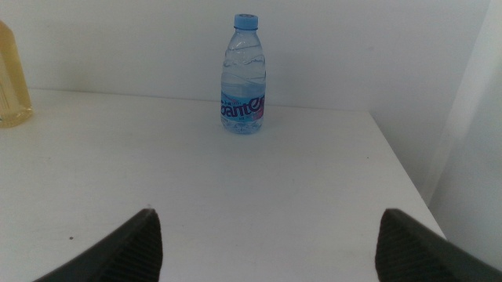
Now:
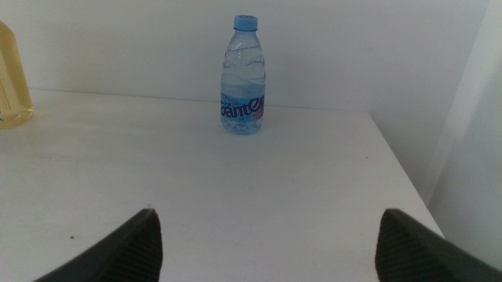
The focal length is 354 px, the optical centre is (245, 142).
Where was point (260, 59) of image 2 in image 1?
[260, 59]
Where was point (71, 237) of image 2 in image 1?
[70, 238]
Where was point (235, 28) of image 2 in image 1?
[236, 27]
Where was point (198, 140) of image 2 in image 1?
[198, 140]
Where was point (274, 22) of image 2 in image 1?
[274, 21]
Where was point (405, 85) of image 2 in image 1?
[406, 84]
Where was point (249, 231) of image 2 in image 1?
[249, 231]
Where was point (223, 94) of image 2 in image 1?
[224, 93]
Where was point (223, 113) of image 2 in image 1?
[223, 113]
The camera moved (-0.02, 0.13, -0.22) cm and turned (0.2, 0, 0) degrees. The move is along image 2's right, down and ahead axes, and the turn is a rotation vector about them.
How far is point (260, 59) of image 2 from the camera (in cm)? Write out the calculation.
Match in image 1: (260, 59)
Lens distortion: small
With the camera's turn undone = (260, 59) rotated by (-0.2, 0, 0) degrees = (260, 60)
Parallax in y = 60 - 59 = 1 px, too small to triangulate
Depth ≈ 50.2 cm
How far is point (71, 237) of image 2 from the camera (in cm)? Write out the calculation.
Match in image 1: (70, 238)
Lens distortion: small
With the camera's turn undone = (70, 238) rotated by (-0.2, 0, 0) degrees = (70, 239)
Parallax in y = 239 - 237 = 2 px, too small to triangulate
Depth ≈ 33.3 cm
